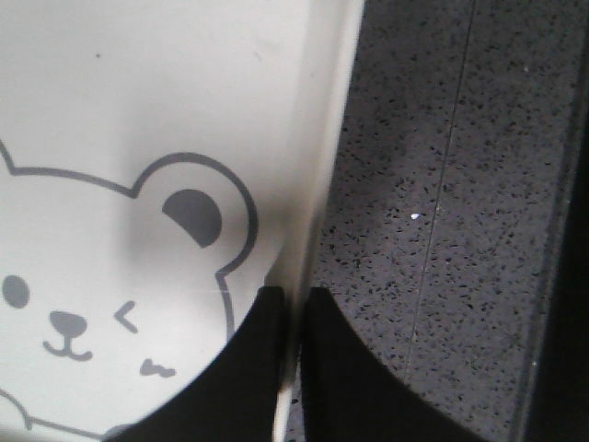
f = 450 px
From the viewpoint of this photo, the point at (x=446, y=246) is 23 cm away.
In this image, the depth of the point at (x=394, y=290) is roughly 23 cm.
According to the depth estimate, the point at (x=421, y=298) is 23 cm from the camera.
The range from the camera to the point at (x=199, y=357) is 14 cm.
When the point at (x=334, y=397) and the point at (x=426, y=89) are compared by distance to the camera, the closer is the point at (x=334, y=397).
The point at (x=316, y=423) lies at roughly 8 cm from the camera.
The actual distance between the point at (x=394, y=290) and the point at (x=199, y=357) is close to 12 cm.
